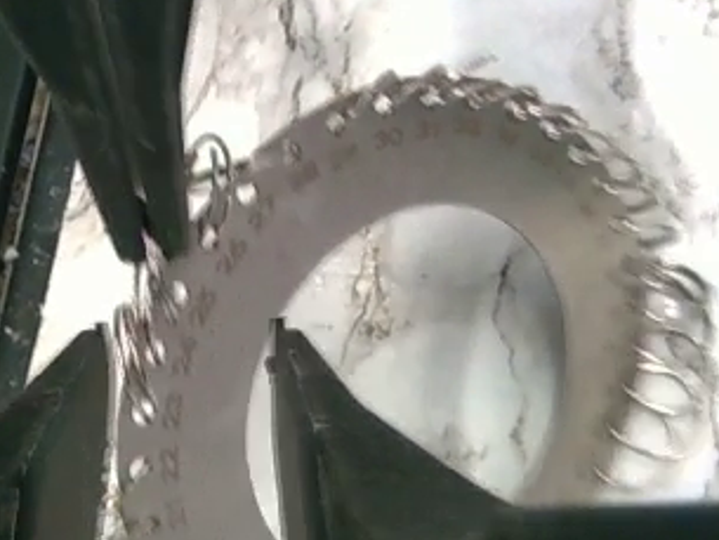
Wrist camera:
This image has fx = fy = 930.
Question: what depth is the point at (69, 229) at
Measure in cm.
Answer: I'd say 30.5 centimetres.

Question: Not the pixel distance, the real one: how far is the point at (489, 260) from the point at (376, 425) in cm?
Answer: It comes to 16.5 centimetres.

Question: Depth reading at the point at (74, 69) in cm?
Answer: Roughly 12.2 centimetres from the viewpoint.

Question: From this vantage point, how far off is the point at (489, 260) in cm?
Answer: Estimated at 26.6 centimetres.

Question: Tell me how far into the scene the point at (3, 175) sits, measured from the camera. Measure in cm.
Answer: The camera is 31.9 centimetres from the point at (3, 175).

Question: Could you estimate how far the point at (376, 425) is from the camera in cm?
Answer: About 10.6 centimetres from the camera.

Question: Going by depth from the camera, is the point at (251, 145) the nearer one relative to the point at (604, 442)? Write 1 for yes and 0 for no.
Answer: 0

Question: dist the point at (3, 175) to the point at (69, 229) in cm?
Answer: They're about 3.9 centimetres apart.

